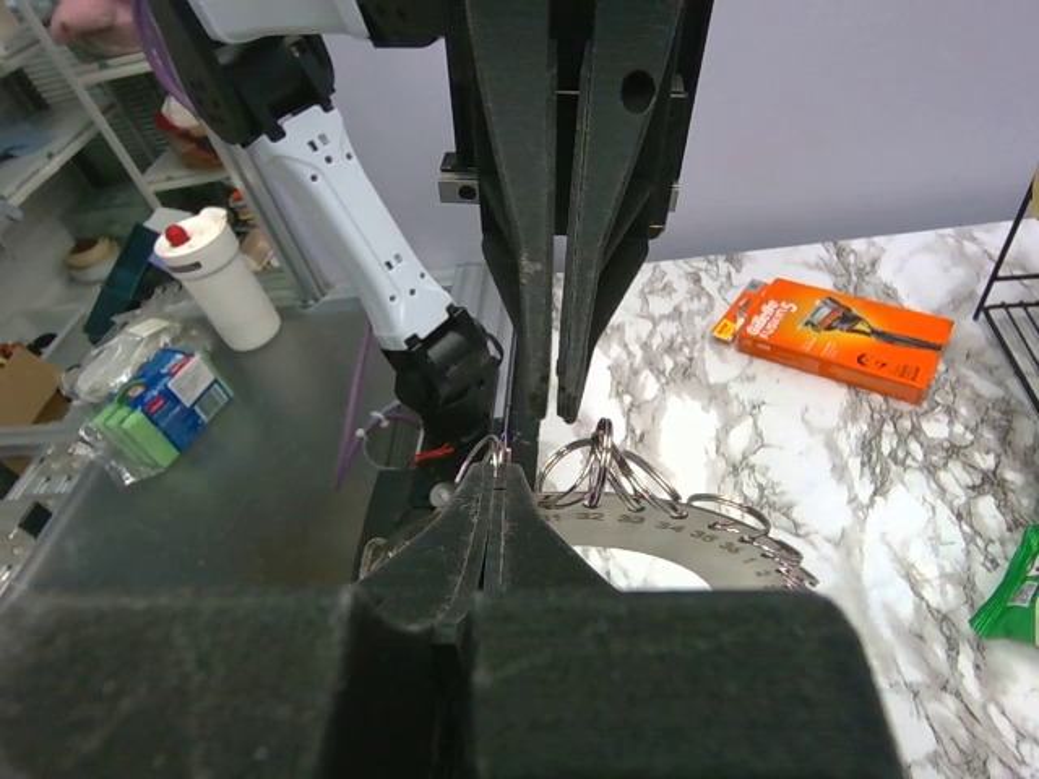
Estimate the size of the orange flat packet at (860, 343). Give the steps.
True span: about 20.4 cm
Endpoints: (728, 309), (938, 363)
Apparent span = sqrt((938 - 728)^2 + (363 - 309)^2) = 217 px
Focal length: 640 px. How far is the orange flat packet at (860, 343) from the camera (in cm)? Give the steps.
Distance from the camera = focal length * true span / apparent span = 640 * 20.4 / 217 = 60.2 cm
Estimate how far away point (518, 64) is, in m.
0.149
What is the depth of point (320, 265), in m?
0.873
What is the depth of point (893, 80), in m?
0.657
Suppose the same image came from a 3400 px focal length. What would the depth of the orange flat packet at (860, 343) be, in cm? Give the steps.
Distance from the camera = focal length * true span / apparent span = 3400 * 20.4 / 217 = 319.6 cm
